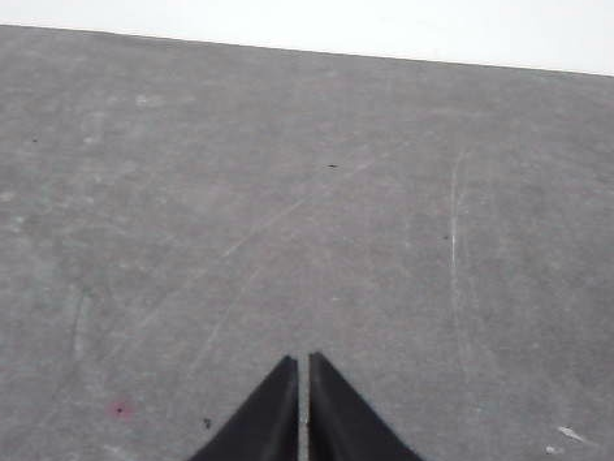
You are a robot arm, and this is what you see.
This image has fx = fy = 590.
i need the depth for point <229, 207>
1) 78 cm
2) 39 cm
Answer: 2
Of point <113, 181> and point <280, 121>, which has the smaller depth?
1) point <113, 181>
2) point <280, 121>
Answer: 1
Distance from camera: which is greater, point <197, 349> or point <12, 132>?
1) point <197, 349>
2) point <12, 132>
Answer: 2
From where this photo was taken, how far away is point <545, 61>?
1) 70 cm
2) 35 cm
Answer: 1
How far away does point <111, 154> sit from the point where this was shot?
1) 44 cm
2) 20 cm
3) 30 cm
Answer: 1
